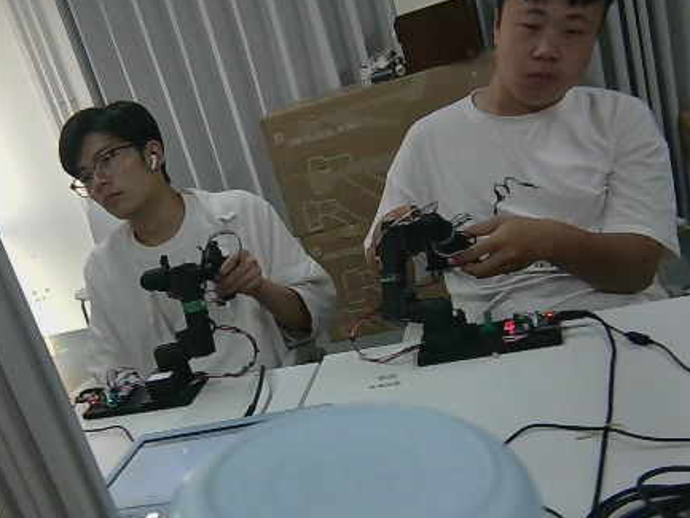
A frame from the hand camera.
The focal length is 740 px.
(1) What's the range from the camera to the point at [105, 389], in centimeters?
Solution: 120.1 centimeters
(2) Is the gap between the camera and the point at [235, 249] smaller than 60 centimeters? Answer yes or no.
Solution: no
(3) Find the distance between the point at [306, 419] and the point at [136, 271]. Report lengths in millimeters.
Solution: 1362 millimeters
